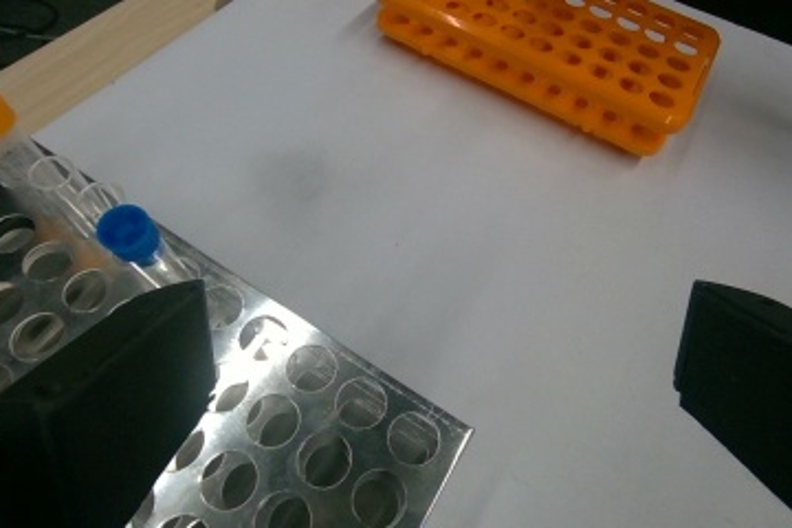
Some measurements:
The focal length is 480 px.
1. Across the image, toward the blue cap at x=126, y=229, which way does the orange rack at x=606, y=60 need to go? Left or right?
left
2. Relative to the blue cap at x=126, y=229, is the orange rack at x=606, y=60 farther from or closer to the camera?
farther
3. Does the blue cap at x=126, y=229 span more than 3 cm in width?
No.
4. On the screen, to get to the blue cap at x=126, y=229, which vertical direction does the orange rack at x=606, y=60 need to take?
down
